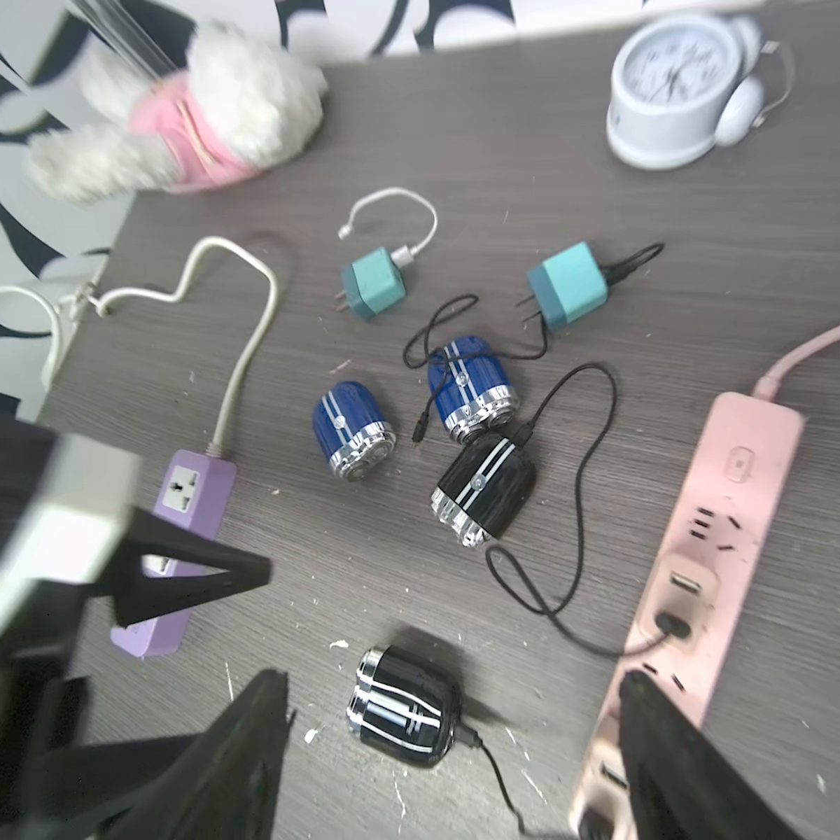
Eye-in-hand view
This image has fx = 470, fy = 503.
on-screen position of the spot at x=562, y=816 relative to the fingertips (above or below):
Below.
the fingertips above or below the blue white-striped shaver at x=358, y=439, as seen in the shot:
Below.
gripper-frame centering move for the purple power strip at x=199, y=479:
Left: 23.6cm; down: 13.6cm.
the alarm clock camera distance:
31.8cm.
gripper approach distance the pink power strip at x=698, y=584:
12.6cm.
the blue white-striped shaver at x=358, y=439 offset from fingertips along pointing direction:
25.1cm.
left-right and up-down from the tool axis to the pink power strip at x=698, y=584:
Right: 12.1cm; down: 9.5cm.
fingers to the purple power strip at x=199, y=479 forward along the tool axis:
28.1cm.
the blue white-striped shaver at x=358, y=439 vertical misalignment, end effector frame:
Down: 8.1cm.
